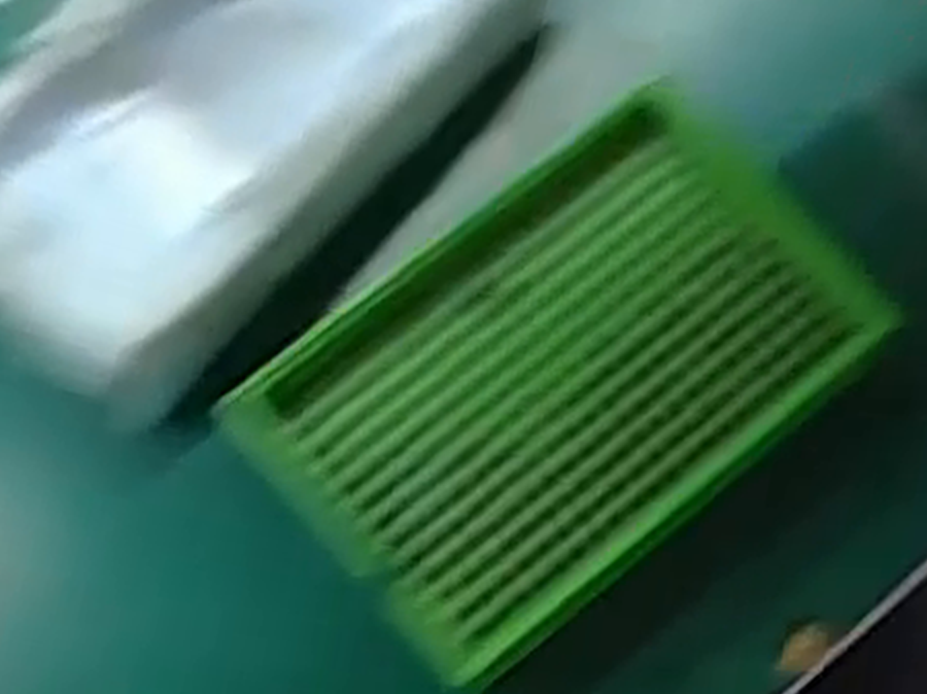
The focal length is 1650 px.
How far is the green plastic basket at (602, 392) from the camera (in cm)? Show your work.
Edges: (338, 565), (784, 189)
True size ~ 14.6 cm
Size in pixels = sqrt((784 - 338)**2 + (565 - 189)**2) = 583 px
Distance = focal length * true size / size in pixels = 1650 * 14.6 / 583 = 41.3 cm
